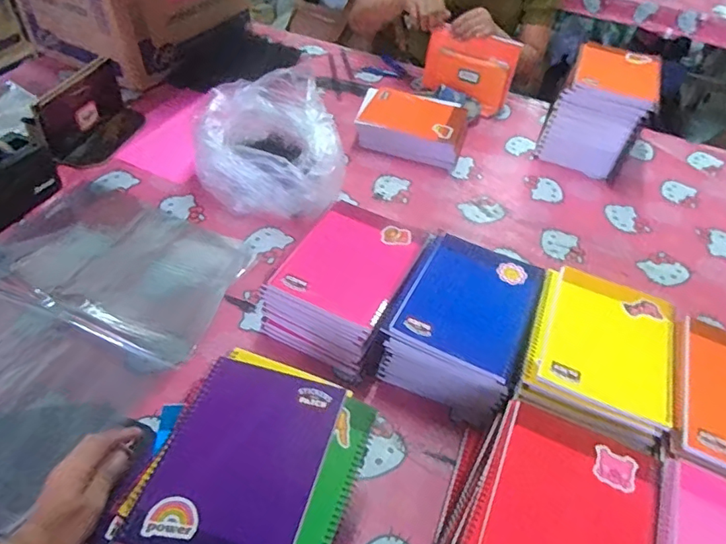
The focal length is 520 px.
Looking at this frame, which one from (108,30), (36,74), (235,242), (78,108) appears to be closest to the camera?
(235,242)

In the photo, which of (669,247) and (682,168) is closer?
(669,247)

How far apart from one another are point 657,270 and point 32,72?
1.45m

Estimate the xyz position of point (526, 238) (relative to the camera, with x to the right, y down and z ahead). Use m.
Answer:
(0.295, -0.061, 0.946)

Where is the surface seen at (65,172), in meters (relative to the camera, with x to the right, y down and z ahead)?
(-0.545, -0.182, 0.954)

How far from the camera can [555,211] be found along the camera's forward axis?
39.72 inches

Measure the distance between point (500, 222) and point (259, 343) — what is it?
19.63 inches

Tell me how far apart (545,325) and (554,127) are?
57.4 centimetres

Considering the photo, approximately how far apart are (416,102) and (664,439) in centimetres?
82.0

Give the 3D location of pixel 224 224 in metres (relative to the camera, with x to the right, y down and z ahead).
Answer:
(-0.242, -0.083, 0.915)

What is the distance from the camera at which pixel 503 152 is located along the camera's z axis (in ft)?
3.72

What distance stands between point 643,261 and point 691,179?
330 mm

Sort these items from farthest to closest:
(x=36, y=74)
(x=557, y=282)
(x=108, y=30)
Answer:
(x=36, y=74) > (x=108, y=30) > (x=557, y=282)

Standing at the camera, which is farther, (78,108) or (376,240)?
(78,108)

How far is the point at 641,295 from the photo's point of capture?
0.72 meters

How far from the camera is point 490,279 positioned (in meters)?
0.72

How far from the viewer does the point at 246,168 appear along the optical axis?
0.89 m

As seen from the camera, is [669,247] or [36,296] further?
[669,247]

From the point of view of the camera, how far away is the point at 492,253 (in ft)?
2.45

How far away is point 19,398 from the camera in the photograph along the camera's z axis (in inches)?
25.89

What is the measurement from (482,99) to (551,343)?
76.3 centimetres

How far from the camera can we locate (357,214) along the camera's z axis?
2.526ft

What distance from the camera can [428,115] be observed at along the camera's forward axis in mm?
1112
